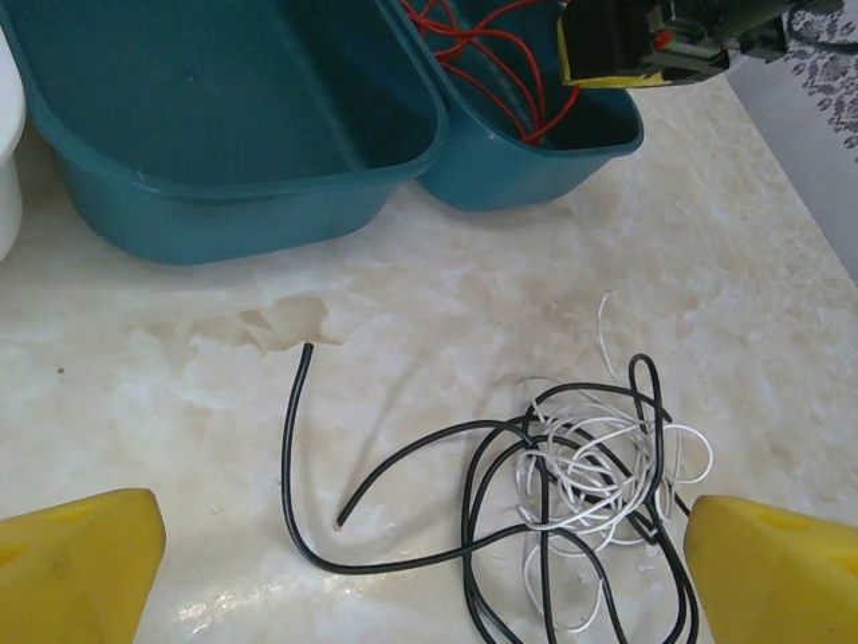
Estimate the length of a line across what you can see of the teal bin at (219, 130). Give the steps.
Physical span ~ 14.9 cm
Opposite edges: (42, 132), (444, 132)
Apparent span = 444 - 42 = 402 px
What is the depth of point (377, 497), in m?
0.215
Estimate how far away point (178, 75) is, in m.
0.265
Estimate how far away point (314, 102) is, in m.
0.297
